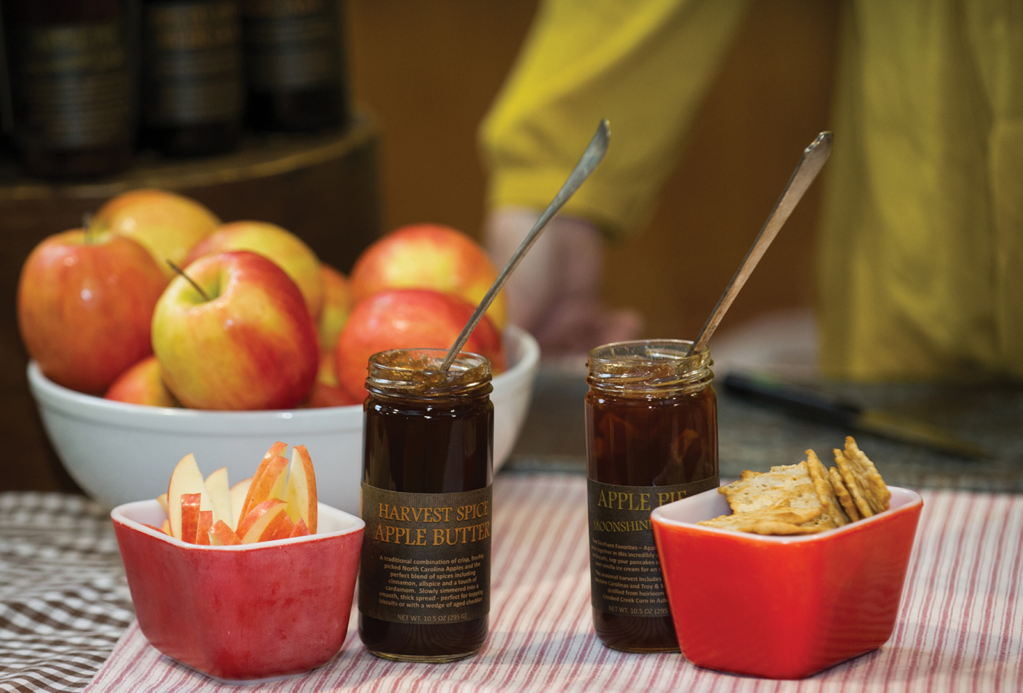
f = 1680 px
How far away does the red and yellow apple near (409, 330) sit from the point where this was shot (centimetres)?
Roughly 87.4 cm.
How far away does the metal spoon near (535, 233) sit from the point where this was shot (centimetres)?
Roughly 73.5 cm.
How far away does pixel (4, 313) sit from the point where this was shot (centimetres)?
Roughly 105.1 cm.
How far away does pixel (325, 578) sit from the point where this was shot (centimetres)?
Roughly 74.2 cm.
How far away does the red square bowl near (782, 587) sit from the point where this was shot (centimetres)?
Roughly 69.9 cm.
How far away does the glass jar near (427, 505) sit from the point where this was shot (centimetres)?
Roughly 74.0 cm.
